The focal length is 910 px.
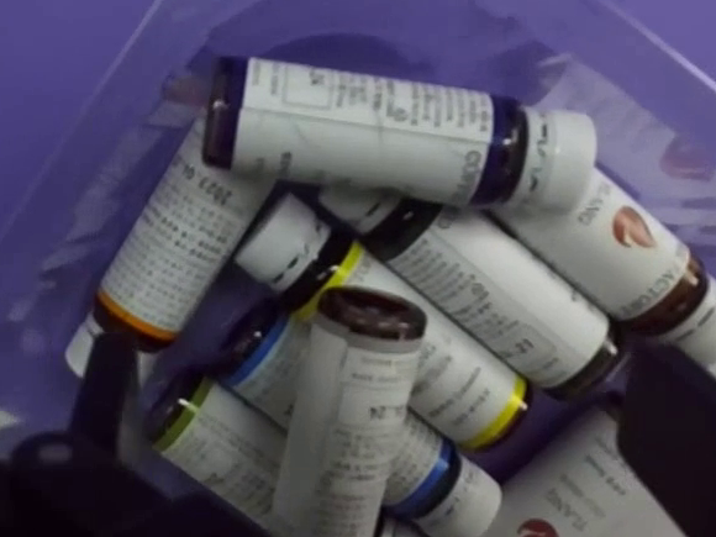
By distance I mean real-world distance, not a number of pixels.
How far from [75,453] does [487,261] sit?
0.12 meters

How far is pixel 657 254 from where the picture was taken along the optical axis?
0.22 metres

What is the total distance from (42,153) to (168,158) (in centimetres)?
3.3

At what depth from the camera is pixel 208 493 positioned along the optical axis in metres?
0.24

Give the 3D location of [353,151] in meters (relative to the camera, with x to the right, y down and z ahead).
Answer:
(-0.001, -0.023, 0.183)

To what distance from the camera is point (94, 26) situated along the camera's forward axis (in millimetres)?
218

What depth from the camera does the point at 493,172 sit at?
0.19m

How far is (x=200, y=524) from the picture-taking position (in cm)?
9.3

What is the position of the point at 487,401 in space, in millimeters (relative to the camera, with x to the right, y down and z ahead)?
(30, 32, 223)

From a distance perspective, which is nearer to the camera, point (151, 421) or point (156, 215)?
point (156, 215)

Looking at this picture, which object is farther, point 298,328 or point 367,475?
point 298,328

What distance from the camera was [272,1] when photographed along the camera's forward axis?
0.724ft

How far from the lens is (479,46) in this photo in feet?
0.75

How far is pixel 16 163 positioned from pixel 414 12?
10.7 cm

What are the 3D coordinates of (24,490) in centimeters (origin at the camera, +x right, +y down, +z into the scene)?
(-4.0, 2.7, 10.4)

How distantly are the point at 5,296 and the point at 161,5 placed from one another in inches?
3.39

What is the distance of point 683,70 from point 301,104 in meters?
0.11

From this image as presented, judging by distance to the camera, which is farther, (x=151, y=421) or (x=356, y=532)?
(x=151, y=421)

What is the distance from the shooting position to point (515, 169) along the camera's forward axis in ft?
0.62

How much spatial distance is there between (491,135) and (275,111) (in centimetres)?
4.3

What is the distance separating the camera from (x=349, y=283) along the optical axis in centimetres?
21.4
